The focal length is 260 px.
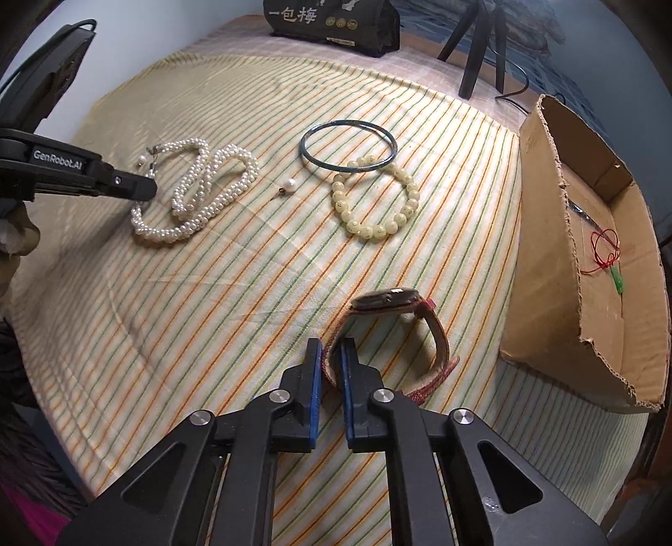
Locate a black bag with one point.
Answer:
(331, 21)

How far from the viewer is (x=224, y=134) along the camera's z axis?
0.182m

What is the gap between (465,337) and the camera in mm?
125

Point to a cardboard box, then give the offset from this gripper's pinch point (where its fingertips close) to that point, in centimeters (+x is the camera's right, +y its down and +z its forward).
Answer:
(542,234), offset (11.6, -6.1, -2.3)

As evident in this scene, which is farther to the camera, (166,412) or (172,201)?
(172,201)

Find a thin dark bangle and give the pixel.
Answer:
[348,145]

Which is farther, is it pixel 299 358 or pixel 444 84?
pixel 444 84

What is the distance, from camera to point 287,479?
0.101 meters

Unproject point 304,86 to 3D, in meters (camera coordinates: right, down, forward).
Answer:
(-0.027, -0.194, 0.207)

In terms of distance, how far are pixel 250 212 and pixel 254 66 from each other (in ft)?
0.804

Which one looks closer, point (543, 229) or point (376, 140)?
point (543, 229)

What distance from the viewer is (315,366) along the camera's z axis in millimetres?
98

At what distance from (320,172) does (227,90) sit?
0.177 meters

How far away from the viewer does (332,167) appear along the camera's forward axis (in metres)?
0.155

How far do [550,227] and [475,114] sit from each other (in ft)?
0.575

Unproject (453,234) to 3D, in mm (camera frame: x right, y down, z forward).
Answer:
(76, -27, 146)

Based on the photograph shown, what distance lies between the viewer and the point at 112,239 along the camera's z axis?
150 mm

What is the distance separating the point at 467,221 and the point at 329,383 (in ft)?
0.425

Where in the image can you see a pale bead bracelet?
(373, 197)

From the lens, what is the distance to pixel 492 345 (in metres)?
0.123

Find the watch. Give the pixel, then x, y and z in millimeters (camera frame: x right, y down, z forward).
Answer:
(395,311), at (28, 14, 109)

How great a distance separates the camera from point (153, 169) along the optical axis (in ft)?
0.558

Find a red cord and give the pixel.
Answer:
[605, 248]
